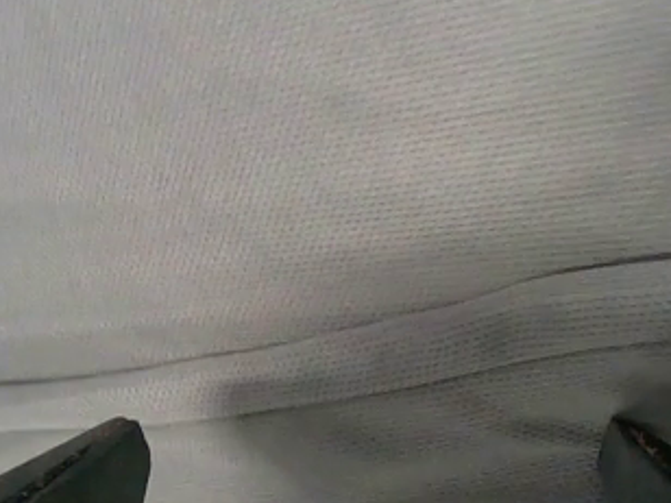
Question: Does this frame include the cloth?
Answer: yep

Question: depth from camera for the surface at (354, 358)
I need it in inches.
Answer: 6.3 inches

